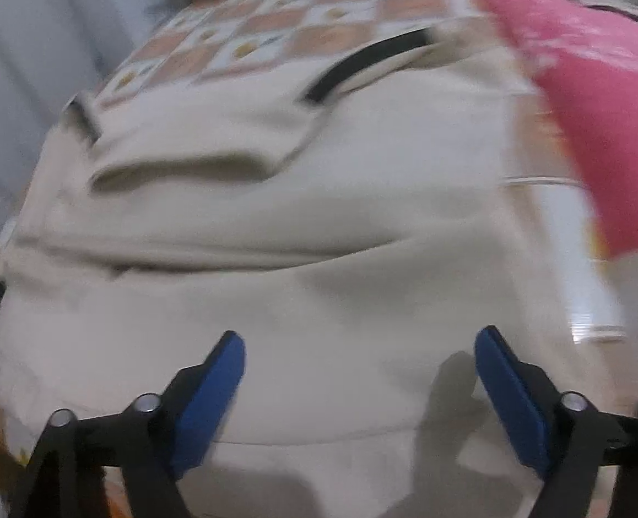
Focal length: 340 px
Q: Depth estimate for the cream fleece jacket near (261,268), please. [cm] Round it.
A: 18 centimetres.
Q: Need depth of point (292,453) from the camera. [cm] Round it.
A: 13 centimetres.
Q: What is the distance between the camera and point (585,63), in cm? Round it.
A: 20 centimetres.
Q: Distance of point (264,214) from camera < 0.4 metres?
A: Yes.
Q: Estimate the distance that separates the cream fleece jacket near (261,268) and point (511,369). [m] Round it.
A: 0.13 metres.
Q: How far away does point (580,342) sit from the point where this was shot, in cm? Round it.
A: 12 centimetres.
